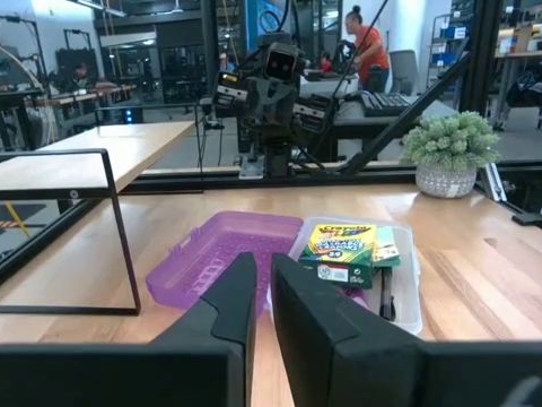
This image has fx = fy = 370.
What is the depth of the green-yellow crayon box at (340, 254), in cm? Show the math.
Real size ≈ 7.1 cm
Edge pixels: (302, 251), (372, 257)
Size in the image = √((372 − 302)² + (257 − 251)²) = 70 px
Depth = focal length × real size / size in the image = 370 × 7.1 / 70 = 37.5 cm
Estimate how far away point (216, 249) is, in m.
0.50
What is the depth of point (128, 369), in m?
0.04
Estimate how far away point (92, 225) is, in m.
0.62
